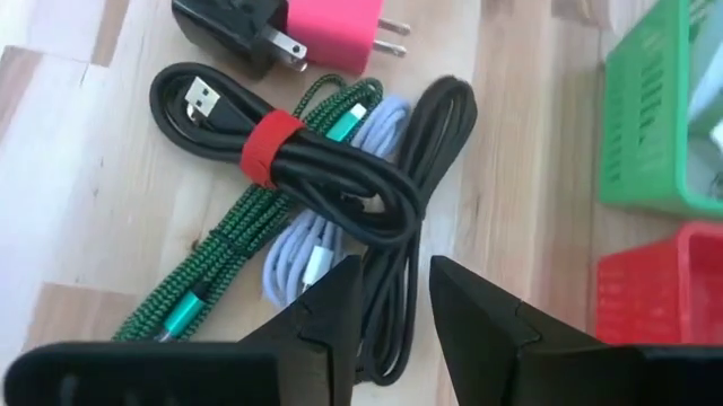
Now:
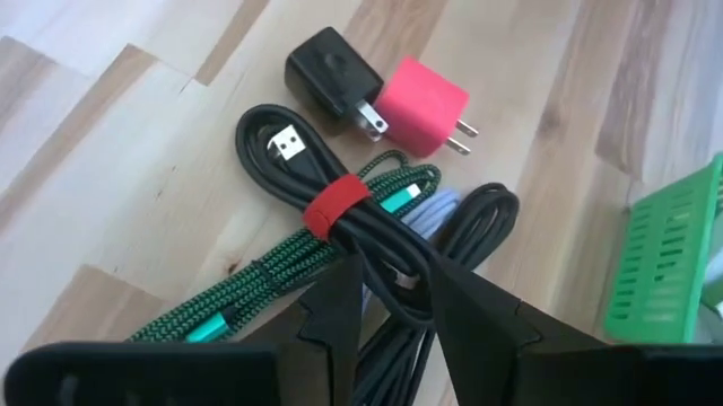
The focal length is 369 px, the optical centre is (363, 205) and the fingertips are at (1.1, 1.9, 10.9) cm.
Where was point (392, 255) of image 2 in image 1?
[347, 183]
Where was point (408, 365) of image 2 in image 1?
[398, 282]
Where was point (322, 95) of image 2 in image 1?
[223, 35]
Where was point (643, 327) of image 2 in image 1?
[636, 183]
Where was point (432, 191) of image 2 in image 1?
[376, 104]
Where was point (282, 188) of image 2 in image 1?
[216, 148]
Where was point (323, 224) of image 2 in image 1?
[262, 171]
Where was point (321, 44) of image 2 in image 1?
out of view
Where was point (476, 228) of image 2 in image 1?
[435, 130]
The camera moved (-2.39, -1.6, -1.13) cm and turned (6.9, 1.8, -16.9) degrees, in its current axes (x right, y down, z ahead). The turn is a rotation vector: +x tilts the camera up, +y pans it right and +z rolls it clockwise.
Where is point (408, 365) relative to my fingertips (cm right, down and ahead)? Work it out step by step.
Match in image 1: (398, 282)
Lens distortion: small
Corrected for the turn = (398, 282) rotated by (-6.9, -1.8, 16.9) degrees = (356, 334)
Disparity in x = 356 - 408 = -52 px
Pixels from centre = 356 - 363 = -7 px
Depth = (focal length · move right - pixels from centre · move ahead) / disparity = (369 · (-2.39) - (-7) · (-1.13)) / (-52) = (-881.91 - 7.91) / (-52) = -889.82 / (-52) = 17.1 cm
Right of the camera = (x - centre x) · depth / focal length = (408 - 363) · 17.1 / 369 = 2.1 cm
Down from the camera = (y - centre y) · depth / focal length = (365 - 205) · 17.1 / 369 = 7.4 cm
Offset = (right, down, depth) - fingertips = (2.1, 7.4, 17.1) - (1.1, 1.9, 10.9) = (1.0, 5.5, 6.2) cm
Between the fingers? no
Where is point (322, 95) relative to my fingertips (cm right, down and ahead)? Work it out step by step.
Match in image 1: (223, 35)
Lens distortion: small
Corrected for the turn = (223, 35) rotated by (-6.9, -1.8, 16.9) degrees = (265, 51)
Disparity in x = 265 - 322 = -57 px
Pixels from centre = 265 - 363 = -98 px
Depth = (focal length · move right - pixels from centre · move ahead) / disparity = (369 · (-2.39) - (-98) · (-1.13)) / (-57) = (-881.91 - 110.74) / (-57) = -992.65 / (-57) = 17.4 cm
Right of the camera = (x - centre x) · depth / focal length = (322 - 363) · 17.4 / 369 = -1.9 cm
Down from the camera = (y - centre y) · depth / focal length = (95 - 205) · 17.4 / 369 = -5.2 cm
Offset = (right, down, depth) - fingertips = (-1.9, -5.2, 17.4) - (1.1, 1.9, 10.9) = (-3.0, -7.1, 6.5) cm
Between the fingers? no
